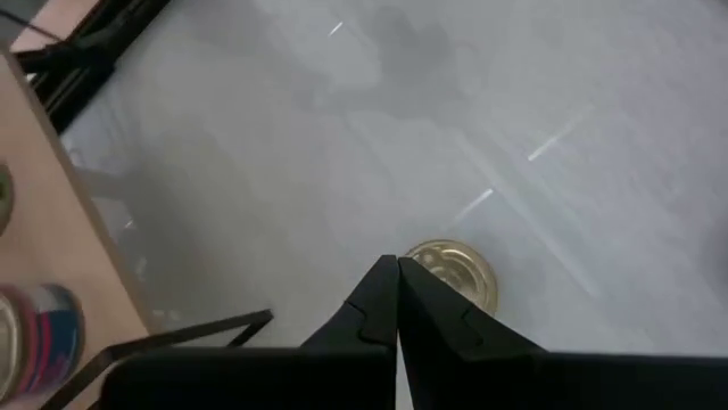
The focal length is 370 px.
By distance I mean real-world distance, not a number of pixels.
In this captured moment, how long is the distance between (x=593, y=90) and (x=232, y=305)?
1.360 feet

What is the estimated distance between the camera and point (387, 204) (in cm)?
36.5

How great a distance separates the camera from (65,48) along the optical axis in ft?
1.541

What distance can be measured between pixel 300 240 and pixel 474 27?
27.5 cm

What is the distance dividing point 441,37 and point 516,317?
27.5 cm

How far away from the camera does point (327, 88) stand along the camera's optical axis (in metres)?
0.400

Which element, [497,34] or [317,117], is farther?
[317,117]

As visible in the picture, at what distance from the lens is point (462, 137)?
1.145 ft

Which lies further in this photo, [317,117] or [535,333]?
[317,117]

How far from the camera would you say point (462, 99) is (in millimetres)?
353

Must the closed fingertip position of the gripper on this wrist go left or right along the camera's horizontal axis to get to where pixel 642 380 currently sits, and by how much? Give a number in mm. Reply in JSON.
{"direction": "right", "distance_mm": 16}

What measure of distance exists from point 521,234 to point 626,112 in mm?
134

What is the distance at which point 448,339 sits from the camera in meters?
0.062

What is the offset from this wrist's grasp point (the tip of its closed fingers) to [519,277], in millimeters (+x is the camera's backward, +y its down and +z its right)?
(-211, 43, 124)

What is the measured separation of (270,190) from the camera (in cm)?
40.9

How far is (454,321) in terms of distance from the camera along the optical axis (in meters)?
0.067

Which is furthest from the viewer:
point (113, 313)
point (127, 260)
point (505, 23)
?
point (127, 260)

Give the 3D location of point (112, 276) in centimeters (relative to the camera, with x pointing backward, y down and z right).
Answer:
(-26.9, 5.1, -18.7)

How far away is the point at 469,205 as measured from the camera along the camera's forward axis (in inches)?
13.40

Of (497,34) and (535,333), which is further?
(497,34)

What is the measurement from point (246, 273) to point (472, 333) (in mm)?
379

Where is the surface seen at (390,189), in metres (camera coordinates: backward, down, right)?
(-0.366, -0.017, 0.025)

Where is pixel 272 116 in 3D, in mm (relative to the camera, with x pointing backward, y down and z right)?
(-419, -103, -106)

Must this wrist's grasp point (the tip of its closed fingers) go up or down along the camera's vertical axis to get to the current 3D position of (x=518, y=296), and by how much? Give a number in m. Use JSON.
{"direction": "down", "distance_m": 0.059}

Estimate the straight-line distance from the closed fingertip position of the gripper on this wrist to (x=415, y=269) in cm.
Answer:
1.4

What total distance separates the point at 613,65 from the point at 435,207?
196mm

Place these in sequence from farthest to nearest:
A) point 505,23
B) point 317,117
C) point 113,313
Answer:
1. point 317,117
2. point 505,23
3. point 113,313
